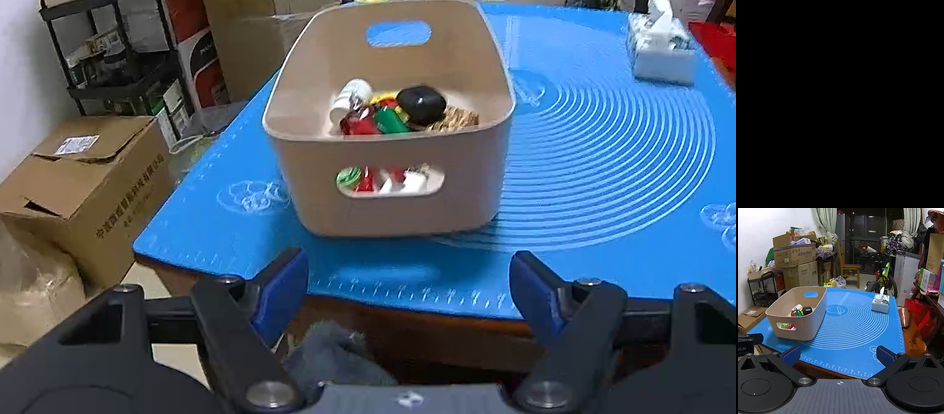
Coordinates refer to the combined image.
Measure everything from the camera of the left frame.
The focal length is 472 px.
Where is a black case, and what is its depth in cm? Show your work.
Position in the image: (422, 104)
Edge pixels: (406, 114), (440, 93)
Size in the image = √((440 - 406)² + (114 - 93)²) = 40 px
True size ≈ 4.2 cm
Depth = focal length × true size / size in the image = 472 × 4.2 / 40 = 49.6 cm
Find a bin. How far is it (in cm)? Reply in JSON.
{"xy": [392, 188], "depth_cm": 38.6}
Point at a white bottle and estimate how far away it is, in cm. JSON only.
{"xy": [348, 97], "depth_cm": 54.1}
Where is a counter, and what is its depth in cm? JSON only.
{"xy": [600, 169], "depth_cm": 46.7}
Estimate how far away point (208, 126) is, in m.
1.14
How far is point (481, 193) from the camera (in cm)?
37.9
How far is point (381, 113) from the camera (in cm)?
48.1
